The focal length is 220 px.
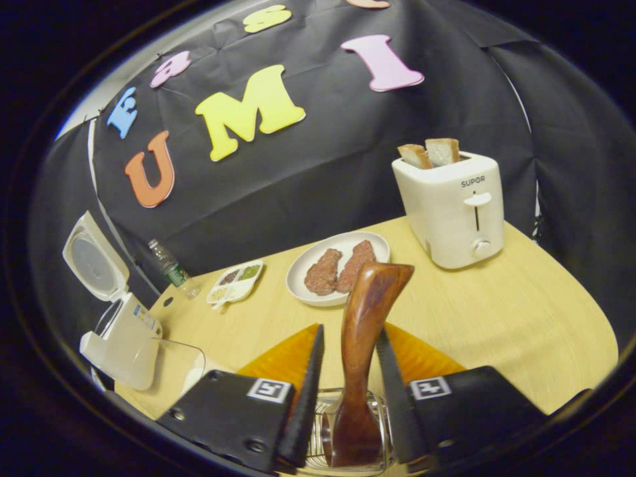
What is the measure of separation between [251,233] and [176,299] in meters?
0.396

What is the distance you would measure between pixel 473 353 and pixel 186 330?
562mm

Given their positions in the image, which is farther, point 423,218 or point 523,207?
point 523,207

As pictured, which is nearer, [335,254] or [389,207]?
[335,254]

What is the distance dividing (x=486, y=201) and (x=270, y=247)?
656 millimetres

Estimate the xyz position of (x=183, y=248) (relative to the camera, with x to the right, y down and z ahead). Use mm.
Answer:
(-552, 43, 743)

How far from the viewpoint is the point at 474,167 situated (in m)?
0.192

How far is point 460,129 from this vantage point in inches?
17.91

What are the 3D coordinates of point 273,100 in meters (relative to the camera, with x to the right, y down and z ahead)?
(-0.151, -0.473, 0.507)

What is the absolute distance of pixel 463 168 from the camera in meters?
0.201

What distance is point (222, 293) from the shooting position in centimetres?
47.4

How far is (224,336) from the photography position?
33.9 cm

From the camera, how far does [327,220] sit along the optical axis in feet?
2.164

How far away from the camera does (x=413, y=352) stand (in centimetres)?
9.1

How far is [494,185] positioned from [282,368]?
0.976 ft

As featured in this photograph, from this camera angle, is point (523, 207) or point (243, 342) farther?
point (523, 207)

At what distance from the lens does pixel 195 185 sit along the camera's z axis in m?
0.649

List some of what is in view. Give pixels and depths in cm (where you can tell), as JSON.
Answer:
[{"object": "chopstick holder", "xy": [322, 447]}, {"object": "wooden spoon", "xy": [361, 357], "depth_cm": 10.0}]
